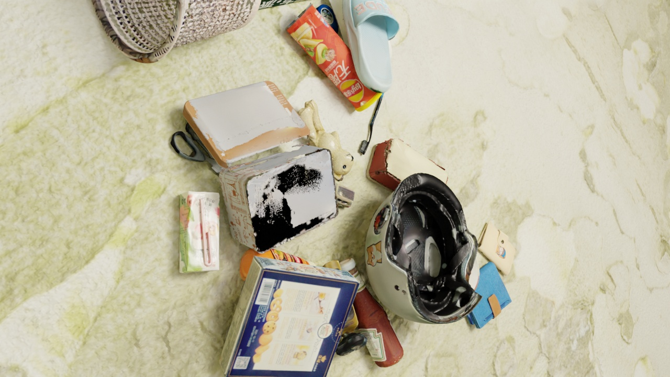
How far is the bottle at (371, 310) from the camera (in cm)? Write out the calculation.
Edge pixels: (343, 260), (392, 365)
Actual size parallel to the image plane ≈ 21.2 cm
Size in pixels = √((392 - 343)² + (365 - 260)²) = 116 px
Focal length ≈ 480 px
Distance from the camera = focal length · actual size / size in pixels = 480 · 21.2 / 116 = 87.7 cm
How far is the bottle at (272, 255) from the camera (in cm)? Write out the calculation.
Edge pixels: (240, 277), (307, 261)
Actual size parallel to the image plane ≈ 11.5 cm
Size in pixels = √((307 - 240)² + (277 - 261)²) = 69 px
Distance from the camera = focal length · actual size / size in pixels = 480 · 11.5 / 69 = 80.0 cm
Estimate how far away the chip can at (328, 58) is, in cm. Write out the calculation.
Edge pixels: (298, 16), (374, 102)
Actual size parallel to the image plane ≈ 22.3 cm
Size in pixels = √((374 - 298)² + (102 - 16)²) = 115 px
Distance from the camera = focal length · actual size / size in pixels = 480 · 22.3 / 115 = 93.1 cm
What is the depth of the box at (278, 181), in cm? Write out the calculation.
Edge pixels: (234, 88), (294, 237)
Actual size parallel to the image plane ≈ 26.1 cm
Size in pixels = √((294 - 234)² + (237 - 88)²) = 161 px
Distance from the camera = focal length · actual size / size in pixels = 480 · 26.1 / 161 = 77.8 cm
